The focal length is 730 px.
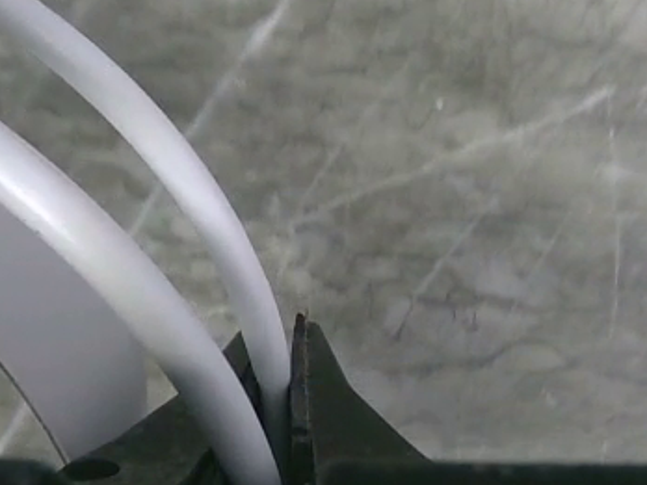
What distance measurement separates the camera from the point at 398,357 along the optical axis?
0.673ft

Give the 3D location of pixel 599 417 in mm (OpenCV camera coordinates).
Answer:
(80, 51, 213)

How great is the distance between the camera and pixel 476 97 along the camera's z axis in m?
0.195

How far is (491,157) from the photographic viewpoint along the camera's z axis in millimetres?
198

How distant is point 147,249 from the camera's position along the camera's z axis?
0.194 meters

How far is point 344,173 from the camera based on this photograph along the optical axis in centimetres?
19.5

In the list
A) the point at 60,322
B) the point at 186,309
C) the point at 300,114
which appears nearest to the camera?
the point at 186,309

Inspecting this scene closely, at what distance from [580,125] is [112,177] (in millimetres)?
126

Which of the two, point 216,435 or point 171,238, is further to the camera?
point 171,238

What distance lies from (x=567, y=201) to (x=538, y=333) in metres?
0.038

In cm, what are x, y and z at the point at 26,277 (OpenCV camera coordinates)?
(-3.9, 0.5, 9.4)

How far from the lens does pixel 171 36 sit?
18.6 cm

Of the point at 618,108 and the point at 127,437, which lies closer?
the point at 127,437

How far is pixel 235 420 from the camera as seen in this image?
0.264 feet

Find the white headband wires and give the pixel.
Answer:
(105,249)

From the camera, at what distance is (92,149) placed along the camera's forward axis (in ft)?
0.619

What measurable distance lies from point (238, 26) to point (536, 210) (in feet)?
0.307

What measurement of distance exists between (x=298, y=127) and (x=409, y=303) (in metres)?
0.057
